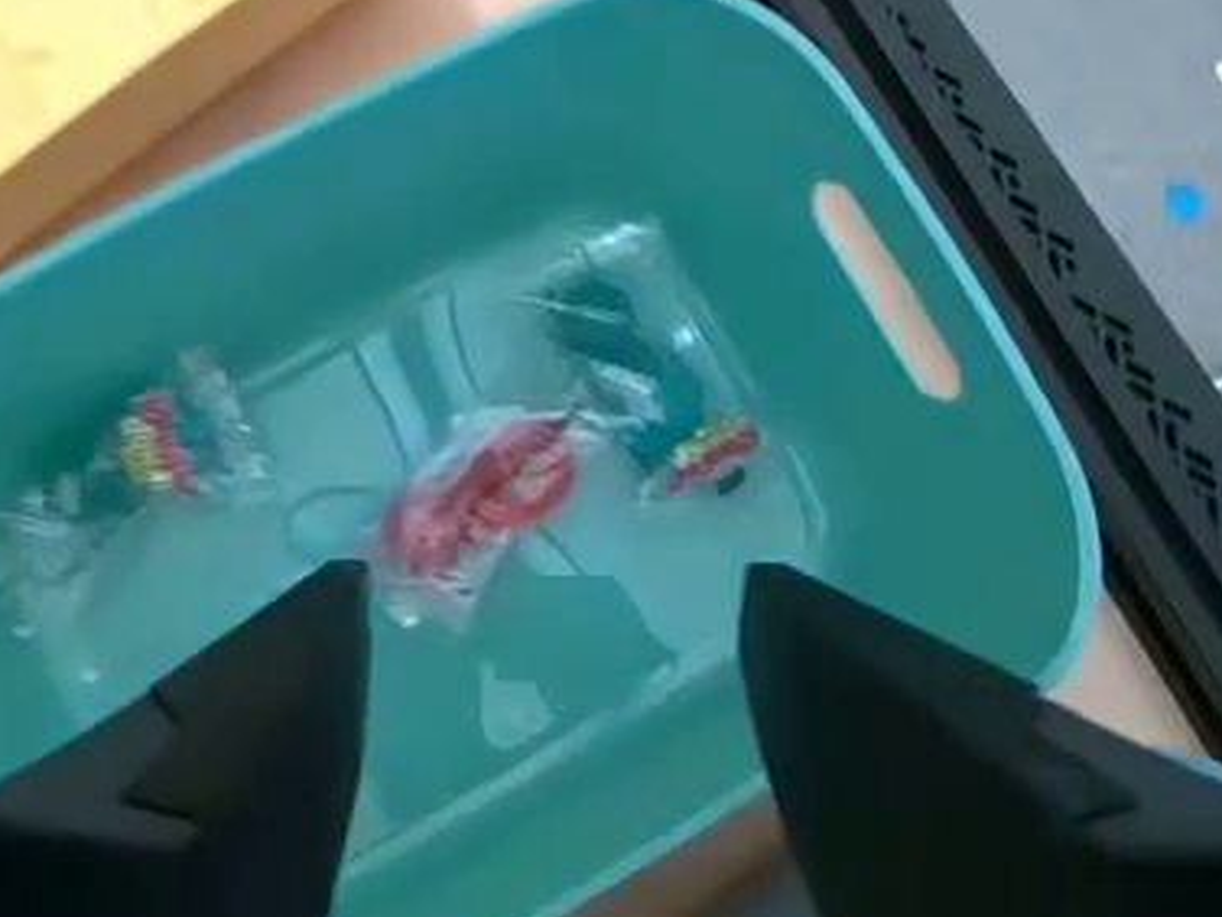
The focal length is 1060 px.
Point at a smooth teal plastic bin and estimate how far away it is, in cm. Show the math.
Location: (947, 525)
Edge pixels: (212, 164), (582, 902)
Size in the image = sqrt((582 - 212)**2 + (902 - 164)**2) = 826 px
True size ~ 14.4 cm
Distance = focal length * true size / size in the image = 1060 * 14.4 / 826 = 18.5 cm
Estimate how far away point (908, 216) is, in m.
0.184
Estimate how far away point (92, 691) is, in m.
0.238
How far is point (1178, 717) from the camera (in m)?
0.251
